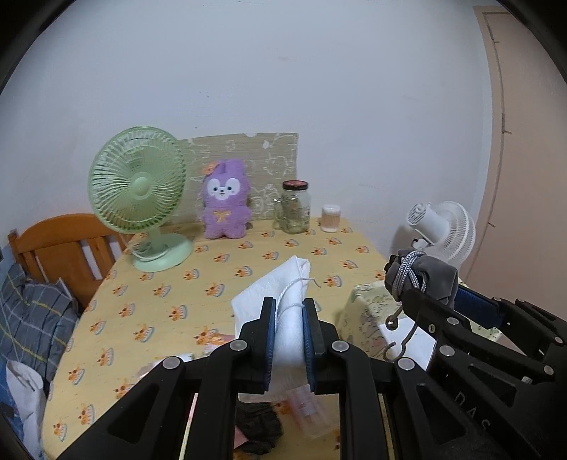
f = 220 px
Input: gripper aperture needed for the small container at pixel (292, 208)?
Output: Roughly 99 mm.
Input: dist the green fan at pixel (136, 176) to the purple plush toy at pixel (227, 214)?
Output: Roughly 276 mm.
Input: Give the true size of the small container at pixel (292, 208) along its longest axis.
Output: Roughly 151 mm.
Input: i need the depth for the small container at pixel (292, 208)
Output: Roughly 588 mm.
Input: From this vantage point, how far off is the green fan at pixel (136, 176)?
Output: Roughly 313 mm.
